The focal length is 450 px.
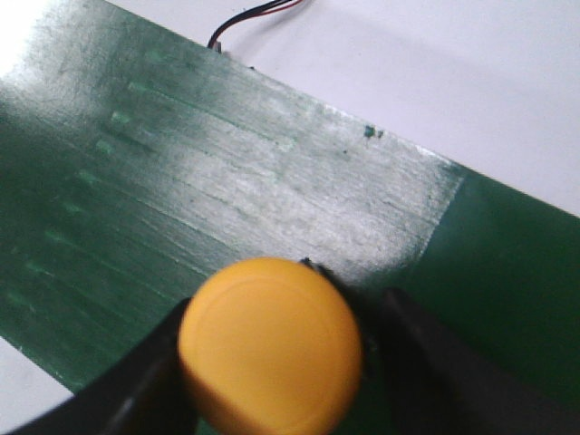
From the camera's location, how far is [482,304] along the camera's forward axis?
5.93 inches

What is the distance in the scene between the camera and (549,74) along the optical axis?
229mm

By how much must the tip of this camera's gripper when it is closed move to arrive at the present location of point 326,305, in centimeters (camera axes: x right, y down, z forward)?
(0.5, -1.1, -2.2)

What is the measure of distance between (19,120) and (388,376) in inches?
7.47

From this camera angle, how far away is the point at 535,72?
0.231 meters

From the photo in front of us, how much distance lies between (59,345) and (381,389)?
0.410 feet

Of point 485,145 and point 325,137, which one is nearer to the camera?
point 325,137

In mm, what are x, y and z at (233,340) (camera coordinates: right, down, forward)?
(-11, 27, 91)

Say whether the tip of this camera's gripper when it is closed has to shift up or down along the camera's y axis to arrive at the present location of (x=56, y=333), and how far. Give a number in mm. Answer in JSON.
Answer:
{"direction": "down", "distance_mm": 19}

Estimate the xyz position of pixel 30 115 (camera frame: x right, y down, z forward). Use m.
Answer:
(-0.114, -0.041, 0.200)

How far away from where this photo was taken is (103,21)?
0.201 meters

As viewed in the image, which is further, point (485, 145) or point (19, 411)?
point (19, 411)

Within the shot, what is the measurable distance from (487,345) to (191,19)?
0.788ft

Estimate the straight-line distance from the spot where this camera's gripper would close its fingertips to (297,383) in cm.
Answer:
2.8

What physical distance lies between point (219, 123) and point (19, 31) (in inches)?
4.42

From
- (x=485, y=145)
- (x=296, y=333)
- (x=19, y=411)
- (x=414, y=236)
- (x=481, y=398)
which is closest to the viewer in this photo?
(x=481, y=398)

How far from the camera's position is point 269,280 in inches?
3.78

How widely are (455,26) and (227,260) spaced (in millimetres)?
179

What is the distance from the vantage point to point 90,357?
17.5cm

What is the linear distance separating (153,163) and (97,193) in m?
0.027

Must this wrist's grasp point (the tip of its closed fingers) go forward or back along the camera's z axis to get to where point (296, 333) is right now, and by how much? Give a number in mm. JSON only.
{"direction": "back", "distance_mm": 24}

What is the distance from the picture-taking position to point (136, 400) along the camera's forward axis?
70 millimetres

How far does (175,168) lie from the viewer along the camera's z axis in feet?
0.596

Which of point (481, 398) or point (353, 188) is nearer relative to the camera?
point (481, 398)

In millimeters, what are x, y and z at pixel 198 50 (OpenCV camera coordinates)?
(-37, -66, 188)

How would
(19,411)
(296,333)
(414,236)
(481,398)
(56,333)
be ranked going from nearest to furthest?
(481,398), (296,333), (414,236), (56,333), (19,411)

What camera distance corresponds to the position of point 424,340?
0.087 metres
